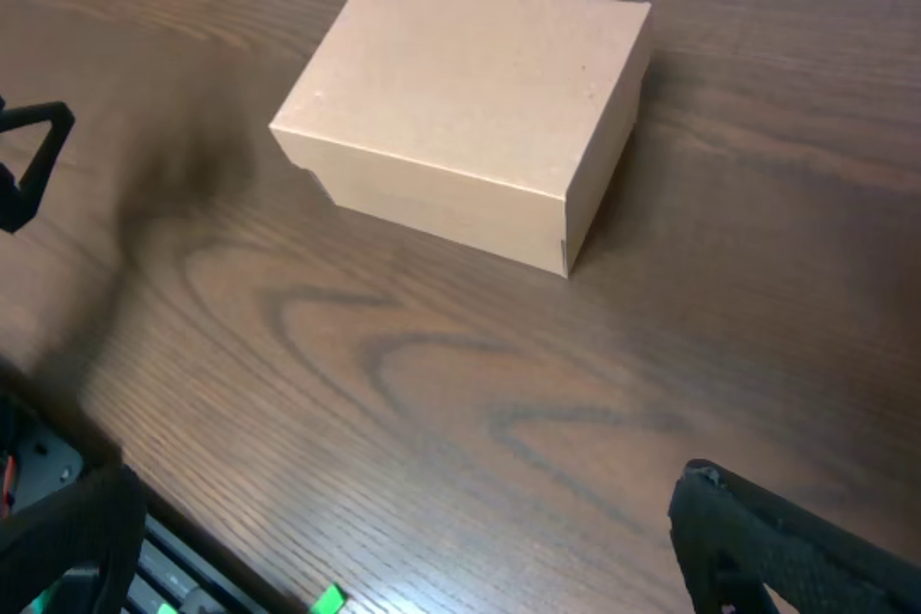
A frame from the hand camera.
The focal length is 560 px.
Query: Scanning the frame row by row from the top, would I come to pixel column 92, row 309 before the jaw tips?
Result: yes
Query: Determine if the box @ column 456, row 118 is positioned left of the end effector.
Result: no
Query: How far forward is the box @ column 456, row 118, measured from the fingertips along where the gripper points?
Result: approx. 0.252 metres
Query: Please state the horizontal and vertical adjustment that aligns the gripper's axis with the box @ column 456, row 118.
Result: right: 0.030 metres, up: 0.038 metres
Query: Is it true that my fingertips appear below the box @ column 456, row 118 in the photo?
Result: yes
